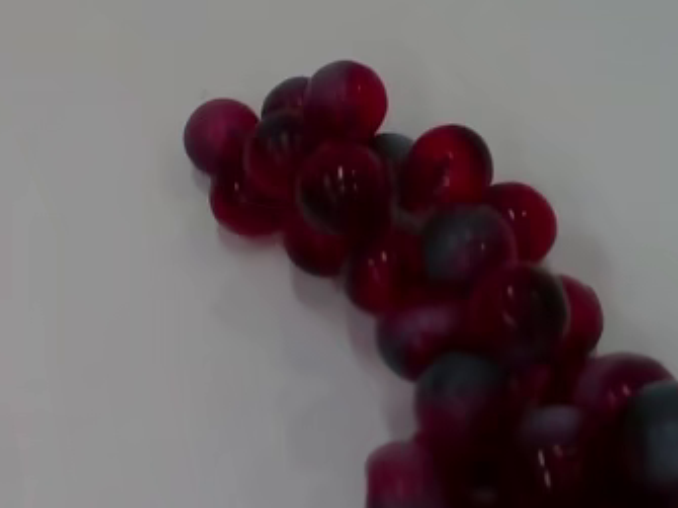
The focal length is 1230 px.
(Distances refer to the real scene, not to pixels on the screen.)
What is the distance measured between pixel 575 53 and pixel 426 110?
0.038m

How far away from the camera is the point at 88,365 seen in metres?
0.253

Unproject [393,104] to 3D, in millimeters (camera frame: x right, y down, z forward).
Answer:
(13, -34, 281)

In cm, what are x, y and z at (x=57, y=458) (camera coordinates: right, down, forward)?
(-5.4, 3.9, 24.2)

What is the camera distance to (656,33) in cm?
28.3

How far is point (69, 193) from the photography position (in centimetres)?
27.9

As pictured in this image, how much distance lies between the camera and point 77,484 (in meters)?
0.238

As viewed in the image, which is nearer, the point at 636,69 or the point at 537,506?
the point at 537,506

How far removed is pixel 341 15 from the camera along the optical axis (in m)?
0.299

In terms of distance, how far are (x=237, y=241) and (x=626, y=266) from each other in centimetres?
8.2

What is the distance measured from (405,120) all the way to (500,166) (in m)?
0.025

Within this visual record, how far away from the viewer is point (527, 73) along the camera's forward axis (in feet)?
0.923

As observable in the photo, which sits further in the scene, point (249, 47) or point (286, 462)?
point (249, 47)

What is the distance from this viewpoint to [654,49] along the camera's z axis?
281mm

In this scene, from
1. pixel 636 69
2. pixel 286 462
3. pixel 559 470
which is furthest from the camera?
pixel 636 69

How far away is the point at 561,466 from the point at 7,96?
17.2cm

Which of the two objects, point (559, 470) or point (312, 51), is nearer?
point (559, 470)

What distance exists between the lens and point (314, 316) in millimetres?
252

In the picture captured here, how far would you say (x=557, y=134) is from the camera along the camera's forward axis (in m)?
0.271

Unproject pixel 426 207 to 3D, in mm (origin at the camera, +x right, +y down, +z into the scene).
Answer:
(17, -9, 235)

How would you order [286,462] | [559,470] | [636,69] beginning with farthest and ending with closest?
[636,69], [286,462], [559,470]

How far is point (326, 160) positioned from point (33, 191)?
0.086 meters

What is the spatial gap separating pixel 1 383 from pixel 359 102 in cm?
9.1
